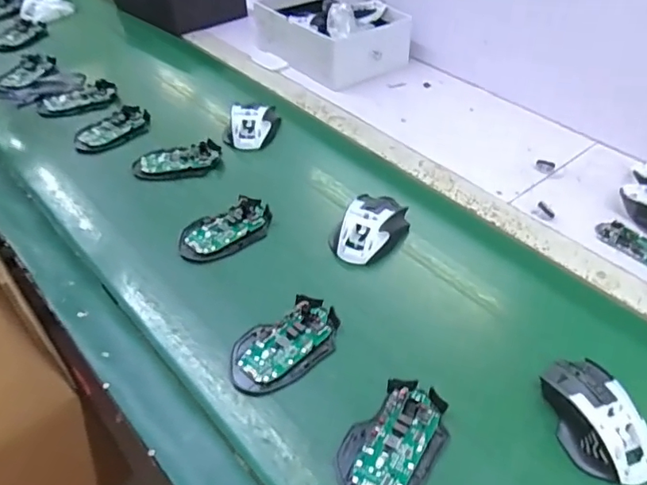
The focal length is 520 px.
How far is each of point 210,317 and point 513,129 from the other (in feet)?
1.835

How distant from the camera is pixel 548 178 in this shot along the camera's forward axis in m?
0.716

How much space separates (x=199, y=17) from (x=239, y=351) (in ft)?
2.933

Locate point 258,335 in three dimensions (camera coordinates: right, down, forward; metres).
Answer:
(-0.062, 0.093, 0.519)

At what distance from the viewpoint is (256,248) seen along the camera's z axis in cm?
62.6

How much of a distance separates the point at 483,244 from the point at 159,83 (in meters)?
0.832

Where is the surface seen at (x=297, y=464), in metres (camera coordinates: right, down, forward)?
(-0.020, 0.186, 0.428)

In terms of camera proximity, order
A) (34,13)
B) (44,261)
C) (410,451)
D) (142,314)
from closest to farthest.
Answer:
(410,451), (142,314), (44,261), (34,13)

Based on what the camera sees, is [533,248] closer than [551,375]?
No

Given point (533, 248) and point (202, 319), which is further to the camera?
point (533, 248)

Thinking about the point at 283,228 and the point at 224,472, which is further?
the point at 283,228

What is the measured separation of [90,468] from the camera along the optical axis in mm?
667

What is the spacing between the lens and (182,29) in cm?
115.1

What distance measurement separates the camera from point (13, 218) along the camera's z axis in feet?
2.232

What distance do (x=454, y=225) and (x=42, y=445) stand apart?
53.5 centimetres

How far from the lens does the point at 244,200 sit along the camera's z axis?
2.168 feet

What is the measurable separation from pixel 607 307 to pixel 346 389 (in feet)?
0.987

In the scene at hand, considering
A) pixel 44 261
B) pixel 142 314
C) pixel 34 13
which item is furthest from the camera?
pixel 34 13

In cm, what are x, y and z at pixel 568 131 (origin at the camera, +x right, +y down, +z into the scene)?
(40.1, -18.2, 80.9)

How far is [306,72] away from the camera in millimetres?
962

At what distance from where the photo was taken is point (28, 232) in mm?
656

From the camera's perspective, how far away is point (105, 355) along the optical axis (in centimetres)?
51.7

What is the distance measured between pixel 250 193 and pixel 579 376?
44.6cm
